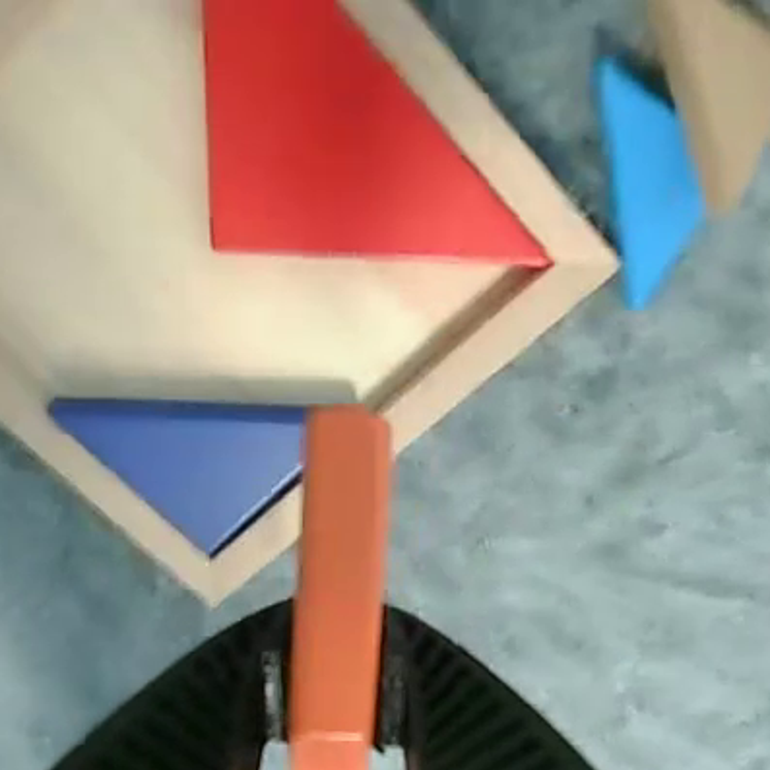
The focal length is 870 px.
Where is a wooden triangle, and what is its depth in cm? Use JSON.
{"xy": [734, 72], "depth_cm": 15.8}
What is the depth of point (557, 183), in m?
0.18
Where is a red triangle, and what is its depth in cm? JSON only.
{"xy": [332, 163], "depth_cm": 16.8}
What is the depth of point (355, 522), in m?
0.10
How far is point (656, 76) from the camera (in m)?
0.17
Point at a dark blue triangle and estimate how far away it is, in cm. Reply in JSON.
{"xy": [206, 464], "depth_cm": 19.3}
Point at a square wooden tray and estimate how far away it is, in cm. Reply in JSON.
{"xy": [12, 204], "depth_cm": 18.0}
